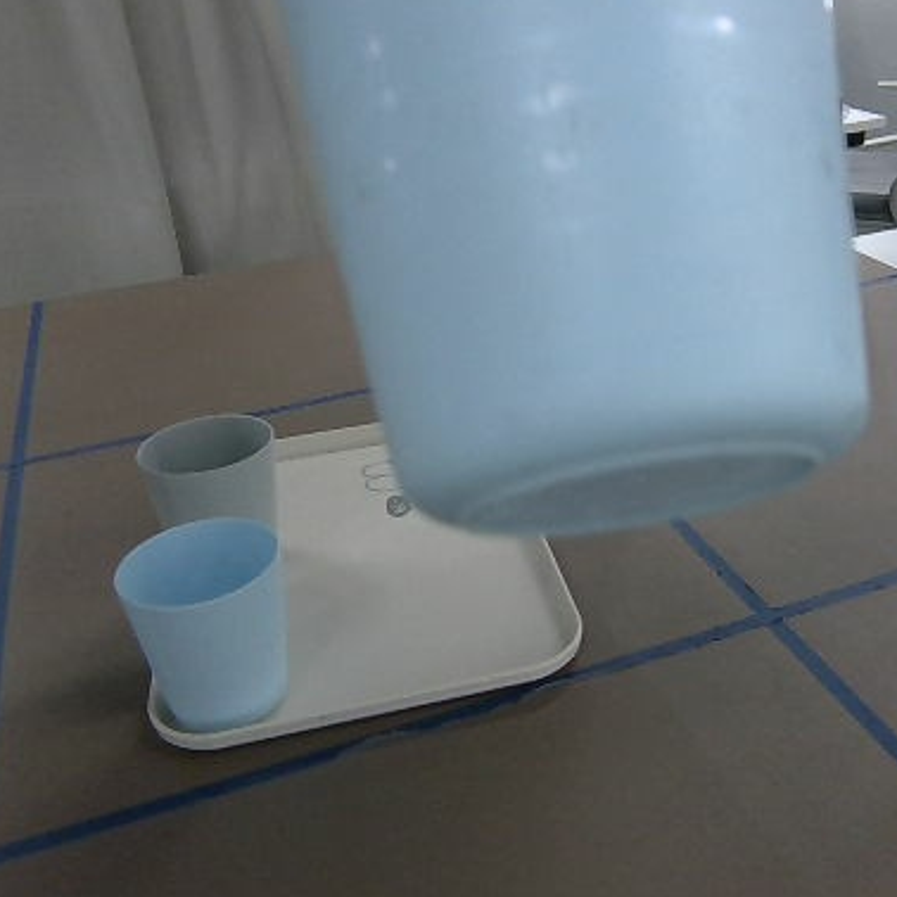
Does the cup at (x=214, y=637) measure less than 20 cm from side to side? Reply YES or NO. Answer: YES
longest dimension the cup at (x=214, y=637)
(Unit: cm) Answer: ~10.1 cm
